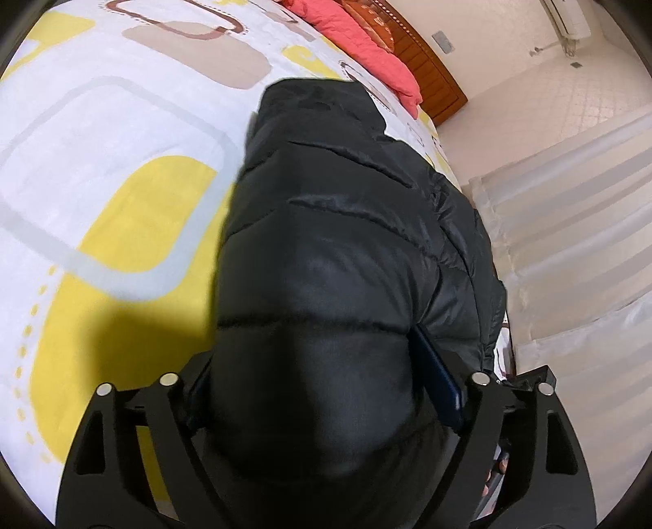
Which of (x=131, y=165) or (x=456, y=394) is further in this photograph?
(x=131, y=165)

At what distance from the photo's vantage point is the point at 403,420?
7.7cm

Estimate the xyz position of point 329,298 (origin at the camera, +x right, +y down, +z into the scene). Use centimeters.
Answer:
(0.1, 1.1, 8.3)

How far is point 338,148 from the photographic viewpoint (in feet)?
0.397

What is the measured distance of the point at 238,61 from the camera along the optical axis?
0.231 m

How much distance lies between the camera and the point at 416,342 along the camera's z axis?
9.7cm

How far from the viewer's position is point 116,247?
95mm

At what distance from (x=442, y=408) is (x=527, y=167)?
120.9 cm

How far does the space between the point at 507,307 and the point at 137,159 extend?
101.7 cm

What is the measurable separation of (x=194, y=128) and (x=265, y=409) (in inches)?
7.47

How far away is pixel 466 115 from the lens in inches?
51.57

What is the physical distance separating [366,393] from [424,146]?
985mm

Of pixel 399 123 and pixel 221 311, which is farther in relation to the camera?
pixel 399 123

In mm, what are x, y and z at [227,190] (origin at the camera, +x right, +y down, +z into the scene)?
(-68, -51, 158)

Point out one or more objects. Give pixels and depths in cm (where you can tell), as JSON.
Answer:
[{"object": "brown wooden headboard", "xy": [431, 68], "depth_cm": 115.9}, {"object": "coral quilted cover", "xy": [366, 44]}, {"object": "wall air conditioner", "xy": [566, 16]}, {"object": "white bedspread", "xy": [122, 162], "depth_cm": 10.5}, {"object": "black puffer jacket", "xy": [346, 243], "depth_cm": 9.6}]

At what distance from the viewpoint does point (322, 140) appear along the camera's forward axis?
120 mm

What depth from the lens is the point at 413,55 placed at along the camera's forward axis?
1103 mm

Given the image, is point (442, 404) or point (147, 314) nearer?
point (442, 404)
